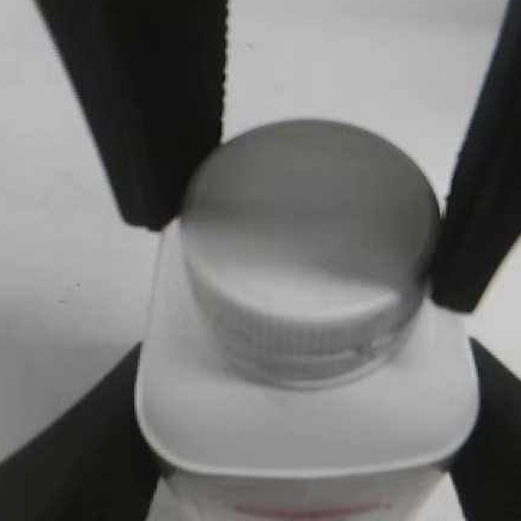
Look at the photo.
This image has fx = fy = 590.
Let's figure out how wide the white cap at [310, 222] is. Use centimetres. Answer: I'd estimate 3 centimetres.
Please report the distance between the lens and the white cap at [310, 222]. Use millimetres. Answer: 81 millimetres from the camera.
